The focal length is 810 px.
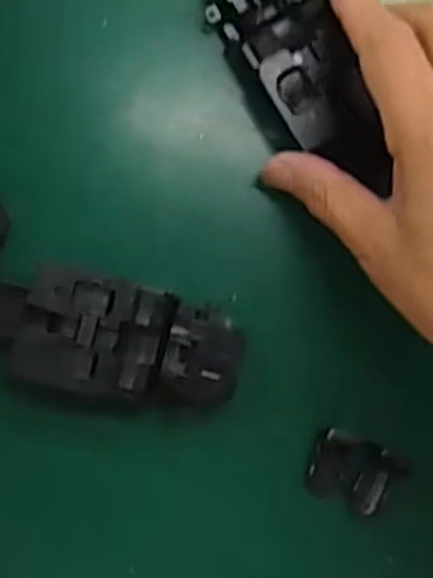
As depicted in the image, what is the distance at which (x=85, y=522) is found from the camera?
380 millimetres

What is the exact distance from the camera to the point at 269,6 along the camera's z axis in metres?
0.312

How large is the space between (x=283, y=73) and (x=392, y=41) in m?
0.049

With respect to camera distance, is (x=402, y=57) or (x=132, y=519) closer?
(x=402, y=57)

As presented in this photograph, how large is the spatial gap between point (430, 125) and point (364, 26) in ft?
0.160

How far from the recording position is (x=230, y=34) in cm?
31.6

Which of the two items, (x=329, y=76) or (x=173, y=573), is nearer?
(x=329, y=76)

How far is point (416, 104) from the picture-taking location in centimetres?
25.5

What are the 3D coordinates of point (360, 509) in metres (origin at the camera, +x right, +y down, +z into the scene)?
(0.055, 0.083, 0.320)

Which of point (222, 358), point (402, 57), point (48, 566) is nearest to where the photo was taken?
point (402, 57)

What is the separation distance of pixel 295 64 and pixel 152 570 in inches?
9.16

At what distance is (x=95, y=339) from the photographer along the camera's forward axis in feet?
0.968

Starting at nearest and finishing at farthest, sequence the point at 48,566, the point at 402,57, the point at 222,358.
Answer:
the point at 402,57
the point at 222,358
the point at 48,566

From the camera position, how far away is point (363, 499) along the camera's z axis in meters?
0.320

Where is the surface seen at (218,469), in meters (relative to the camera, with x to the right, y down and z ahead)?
(0.001, 0.082, 0.383)

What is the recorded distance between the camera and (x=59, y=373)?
0.297 metres

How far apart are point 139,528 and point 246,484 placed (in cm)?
5.3

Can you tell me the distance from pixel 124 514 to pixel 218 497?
0.144 ft

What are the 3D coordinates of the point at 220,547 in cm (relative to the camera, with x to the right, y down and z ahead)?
(0.2, 11.6, 38.0)

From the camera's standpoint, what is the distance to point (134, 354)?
0.300 metres

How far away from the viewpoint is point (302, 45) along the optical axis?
30.7 cm

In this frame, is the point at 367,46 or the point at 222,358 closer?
the point at 367,46

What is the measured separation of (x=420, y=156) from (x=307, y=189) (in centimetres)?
5.7
